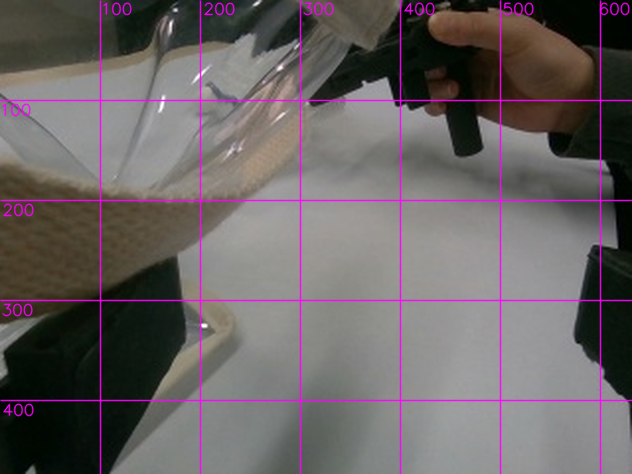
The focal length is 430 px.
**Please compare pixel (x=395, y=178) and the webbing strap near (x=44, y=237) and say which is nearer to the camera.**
The webbing strap near (x=44, y=237)

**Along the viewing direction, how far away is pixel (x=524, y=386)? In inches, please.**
7.2in

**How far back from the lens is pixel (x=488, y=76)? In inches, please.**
12.6in

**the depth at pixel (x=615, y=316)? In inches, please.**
3.1in

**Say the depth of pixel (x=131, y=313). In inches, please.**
2.6in

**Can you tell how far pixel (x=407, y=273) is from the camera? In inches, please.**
9.4in

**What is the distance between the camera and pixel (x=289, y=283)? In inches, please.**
8.6in

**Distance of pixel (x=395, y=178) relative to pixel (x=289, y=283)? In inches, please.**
5.9in

